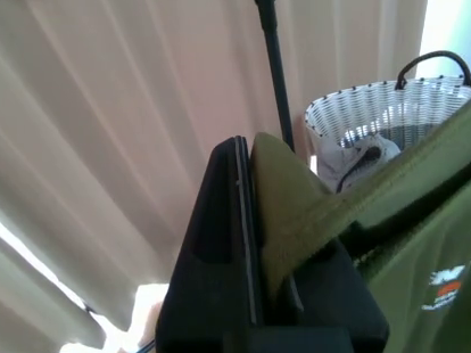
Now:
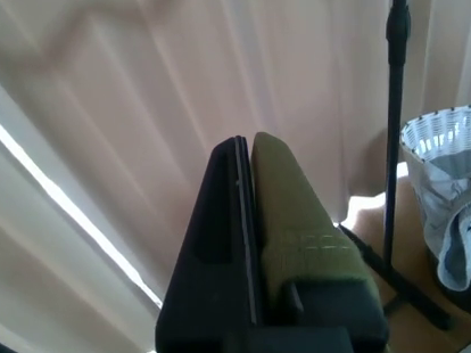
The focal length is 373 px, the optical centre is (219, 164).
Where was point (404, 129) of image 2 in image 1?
[309, 108]
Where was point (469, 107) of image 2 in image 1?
[369, 86]
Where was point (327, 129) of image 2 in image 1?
[238, 111]
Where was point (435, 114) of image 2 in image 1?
[338, 93]
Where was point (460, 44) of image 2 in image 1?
[372, 33]
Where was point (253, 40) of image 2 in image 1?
[138, 12]
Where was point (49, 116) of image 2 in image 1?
out of view
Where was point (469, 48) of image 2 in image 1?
[383, 37]
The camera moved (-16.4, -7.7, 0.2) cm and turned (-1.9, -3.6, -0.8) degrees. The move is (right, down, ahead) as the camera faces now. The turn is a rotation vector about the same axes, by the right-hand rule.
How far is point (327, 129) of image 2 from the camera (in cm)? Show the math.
Same point in image 1: (238, 111)
Lens distortion: small
Corrected for the turn = (238, 111) rotated by (1.9, 3.6, 0.8) degrees = (263, 98)
Disparity in x = 263 − 327 = -64 px
Pixels from centre = 263 − 219 = 44 px
Depth = (focal length × move right − pixels from centre × move ahead) ÷ disparity = (373 × (-16.4) − 44 × 0.2) ÷ (-64) = (-6117.2 − 8.8) ÷ (-64) = -6126 ÷ (-64) = 95.7 cm
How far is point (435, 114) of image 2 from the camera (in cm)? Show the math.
Same point in image 1: (338, 93)
Lens distortion: small
Corrected for the turn = (338, 93) rotated by (1.9, 3.6, 0.8) degrees = (366, 80)
Disparity in x = 366 − 435 = -69 px
Pixels from centre = 366 − 219 = 147 px
Depth = (focal length × move right − pixels from centre × move ahead) ÷ disparity = (373 × (-16.4) − 147 × 0.2) ÷ (-69) = (-6117.2 − 29.4) ÷ (-69) = -6146.6 ÷ (-69) = 89.1 cm
